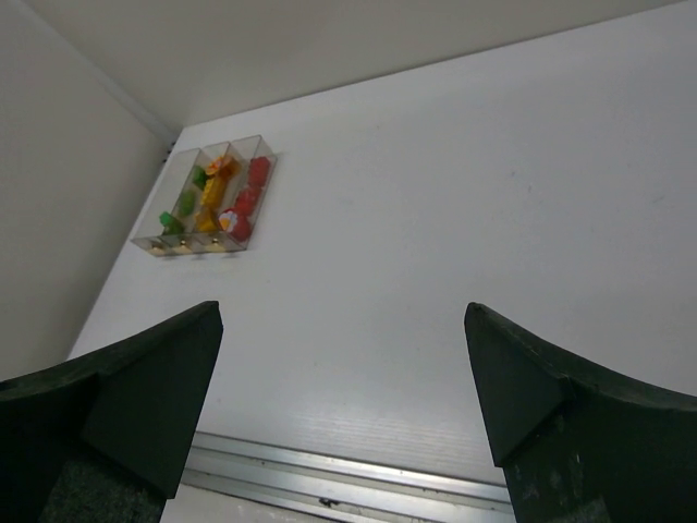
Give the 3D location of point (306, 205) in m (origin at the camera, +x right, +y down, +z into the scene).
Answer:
(-0.090, -0.093, 0.751)

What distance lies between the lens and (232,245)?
2.463 feet

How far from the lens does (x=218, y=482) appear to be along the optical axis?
1.843 feet

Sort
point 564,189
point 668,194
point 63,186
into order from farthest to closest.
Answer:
point 63,186 > point 564,189 > point 668,194

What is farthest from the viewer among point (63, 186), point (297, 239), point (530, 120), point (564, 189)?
point (63, 186)

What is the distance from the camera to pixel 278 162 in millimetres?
847

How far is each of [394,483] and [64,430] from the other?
46.5 cm

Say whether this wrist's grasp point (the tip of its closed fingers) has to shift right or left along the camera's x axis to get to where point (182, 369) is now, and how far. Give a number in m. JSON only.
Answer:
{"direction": "left", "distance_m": 0.043}

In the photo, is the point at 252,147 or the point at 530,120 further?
the point at 252,147

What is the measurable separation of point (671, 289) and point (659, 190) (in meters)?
0.132

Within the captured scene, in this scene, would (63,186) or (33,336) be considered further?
(63,186)

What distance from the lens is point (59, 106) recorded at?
2.897 ft

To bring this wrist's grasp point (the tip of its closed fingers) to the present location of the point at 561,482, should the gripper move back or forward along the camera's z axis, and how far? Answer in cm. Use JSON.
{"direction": "back", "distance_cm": 6.9}

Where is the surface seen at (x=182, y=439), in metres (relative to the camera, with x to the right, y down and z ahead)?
(-0.049, 0.050, 0.118)

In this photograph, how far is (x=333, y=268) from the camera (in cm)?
65.6

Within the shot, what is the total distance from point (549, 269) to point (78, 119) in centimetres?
97.9

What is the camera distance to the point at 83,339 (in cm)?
82.7

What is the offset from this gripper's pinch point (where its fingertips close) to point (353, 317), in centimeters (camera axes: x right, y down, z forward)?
(-0.1, 6.4, 44.9)

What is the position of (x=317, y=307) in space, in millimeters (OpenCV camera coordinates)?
(-60, 73, 631)

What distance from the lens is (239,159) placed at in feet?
2.893

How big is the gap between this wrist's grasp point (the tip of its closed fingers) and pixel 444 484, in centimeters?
38.6

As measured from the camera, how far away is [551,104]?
0.642 metres

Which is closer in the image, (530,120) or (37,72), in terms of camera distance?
(530,120)

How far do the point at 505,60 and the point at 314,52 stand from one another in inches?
14.36

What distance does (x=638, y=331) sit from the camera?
1.455ft

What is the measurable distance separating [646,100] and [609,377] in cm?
64.8

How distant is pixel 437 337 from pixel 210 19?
0.727 meters
